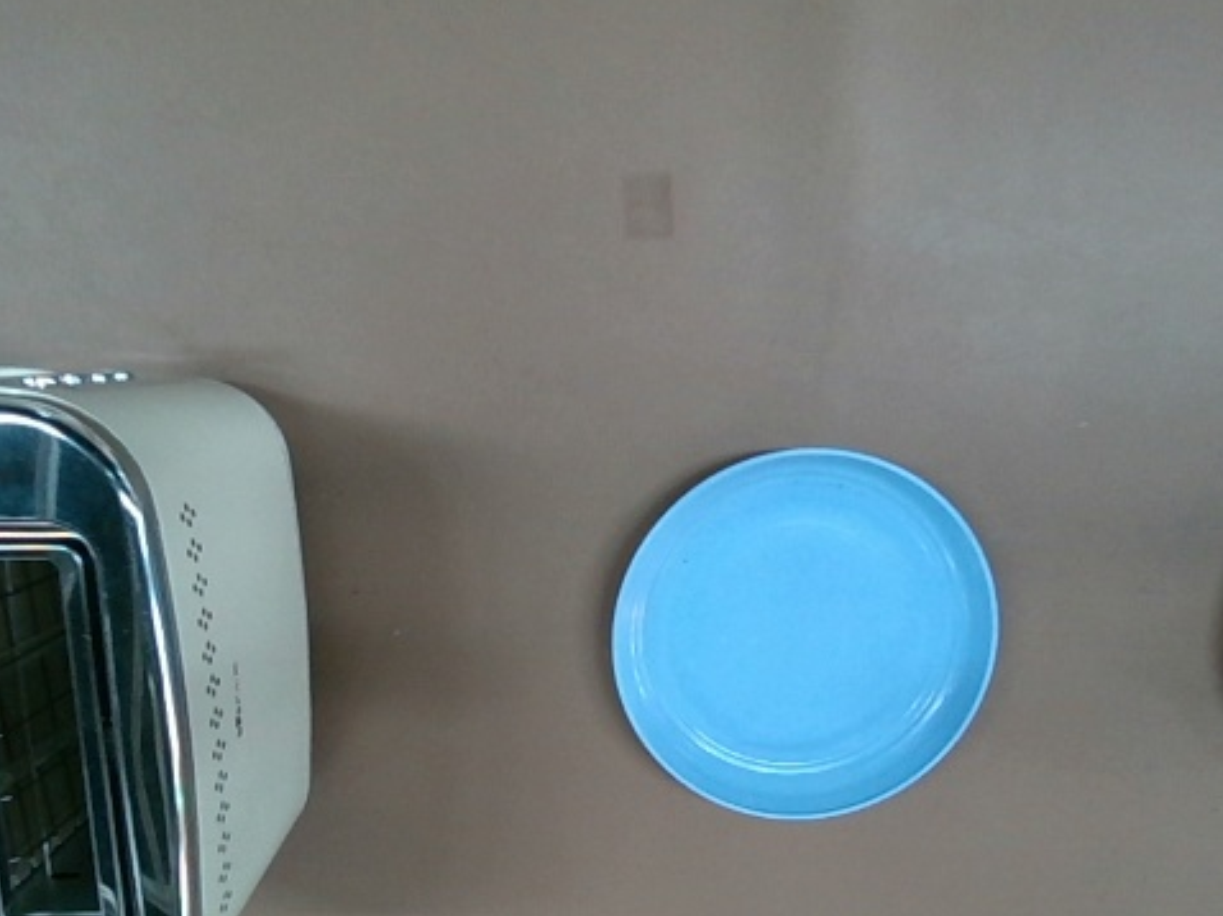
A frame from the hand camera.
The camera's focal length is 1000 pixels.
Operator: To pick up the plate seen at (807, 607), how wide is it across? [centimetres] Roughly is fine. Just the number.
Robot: 20
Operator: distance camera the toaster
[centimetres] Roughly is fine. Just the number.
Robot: 33
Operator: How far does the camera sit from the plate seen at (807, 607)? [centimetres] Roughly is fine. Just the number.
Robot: 52
